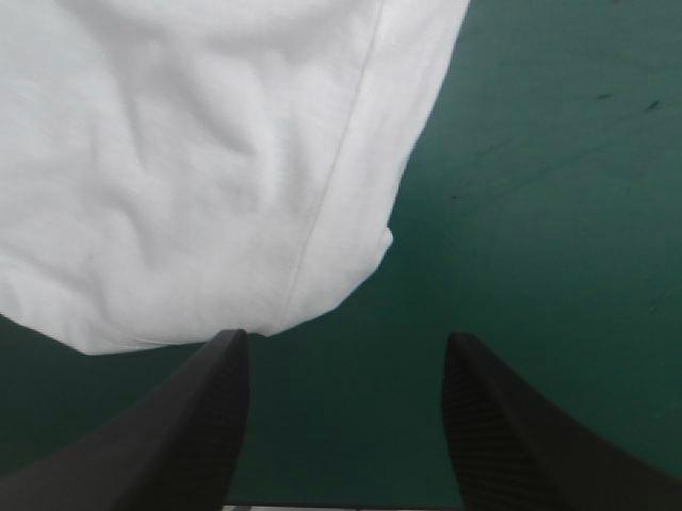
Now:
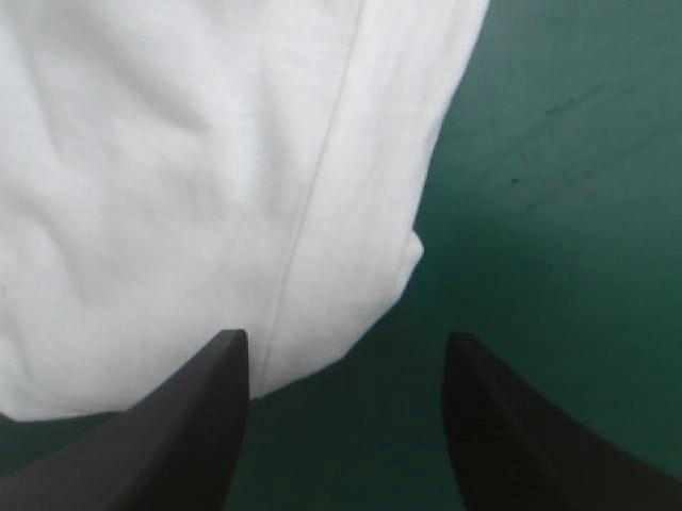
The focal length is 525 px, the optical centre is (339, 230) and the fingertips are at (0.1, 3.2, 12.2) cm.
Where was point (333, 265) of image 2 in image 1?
[336, 244]
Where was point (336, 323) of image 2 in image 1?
[335, 282]
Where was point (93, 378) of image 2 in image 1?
[157, 320]
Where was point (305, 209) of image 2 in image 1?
[318, 207]
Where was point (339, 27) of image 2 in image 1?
[344, 92]
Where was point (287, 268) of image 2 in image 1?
[304, 245]
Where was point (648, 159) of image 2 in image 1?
[540, 186]
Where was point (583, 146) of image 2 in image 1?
[499, 176]
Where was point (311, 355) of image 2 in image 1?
[317, 303]
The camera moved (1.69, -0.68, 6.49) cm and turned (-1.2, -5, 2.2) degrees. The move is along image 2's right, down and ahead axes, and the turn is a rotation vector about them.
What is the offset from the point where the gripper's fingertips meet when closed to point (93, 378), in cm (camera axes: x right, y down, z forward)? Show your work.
In image 1: (157, 320)
Lens distortion: small
Corrected for the turn = (157, 320) rotated by (1.2, 5, -2.2) degrees = (211, 312)
Shift in x = 211 - 93 = 118 px
Pixels from centre = 211 - 339 = -128 px
Depth = (focal length * move right - pixels from centre * move ahead) / shift = (525 * 1.69 - (-128) * 6.49) / 118 = (887.25 - (-830.72)) / 118 = 1717.97 / 118 = 14.6 cm
Right of the camera = (x - centre x) * depth / focal length = (93 - 339) * 14.6 / 525 = -6.8 cm
Down from the camera = (y - centre y) * depth / focal length = (378 - 230) * 14.6 / 525 = 4.1 cm
Offset = (right, down, depth) - fingertips = (-6.8, 4.1, 14.6) - (0.1, 3.2, 12.2) = (-6.9, 0.9, 2.4) cm
Is that point where the fingertips would close? no
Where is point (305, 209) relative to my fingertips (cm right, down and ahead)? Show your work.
In image 1: (318, 207)
Lens distortion: small
Corrected for the turn = (318, 207) rotated by (1.2, 5, -2.2) degrees = (363, 196)
Shift in x = 363 - 305 = 58 px
Pixels from centre = 363 - 339 = 24 px
Depth = (focal length * move right - pixels from centre * move ahead) / shift = (525 * 1.69 - 24 * 6.49) / 58 = (887.25 - 155.76) / 58 = 731.49 / 58 = 12.6 cm
Right of the camera = (x - centre x) * depth / focal length = (305 - 339) * 12.6 / 525 = -0.8 cm
Down from the camera = (y - centre y) * depth / focal length = (209 - 230) * 12.6 / 525 = -0.5 cm
Offset = (right, down, depth) - fingertips = (-0.8, -0.5, 12.6) - (0.1, 3.2, 12.2) = (-0.9, -3.7, 0.4) cm
Is that point where the fingertips would close? no
